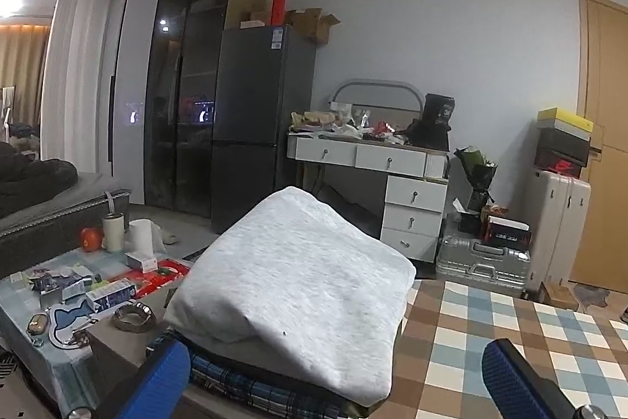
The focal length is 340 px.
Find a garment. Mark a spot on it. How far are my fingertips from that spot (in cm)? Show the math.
Where the fingertips would meet: at (335, 336), depth ≈ 13.1 cm
Garment: at (299, 296), depth ≈ 29.7 cm
Forward = object depth − fingertip depth = 29.7 − 13.1 = 16.6 cm
Right of the fingertips ≈ -3.2 cm
Down from the fingertips ≈ 0.8 cm
Distance = √(forward² + right² + down²) = √(16.6² + (-3.2)² + 0.8²) = 16.9 cm
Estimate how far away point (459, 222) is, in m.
1.606
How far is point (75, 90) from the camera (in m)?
2.066
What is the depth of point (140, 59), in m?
1.942
